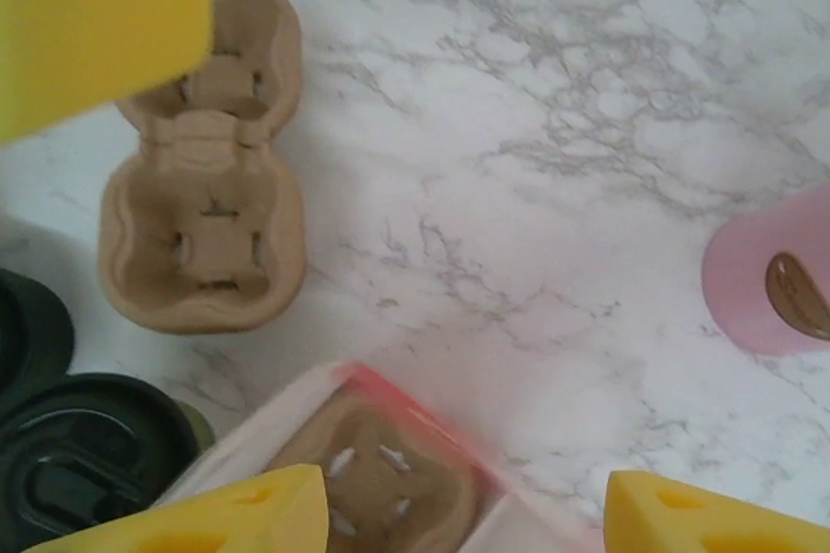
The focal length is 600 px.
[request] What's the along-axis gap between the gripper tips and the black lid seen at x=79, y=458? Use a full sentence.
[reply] Counting only the direction the gripper points, the black lid seen at x=79, y=458 is ahead of the jaw tips by 4.3 in.
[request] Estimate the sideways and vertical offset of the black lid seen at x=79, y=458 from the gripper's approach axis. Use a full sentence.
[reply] The alignment correction needed for the black lid seen at x=79, y=458 in the end effector's frame is 6.0 in left and 3.7 in down.
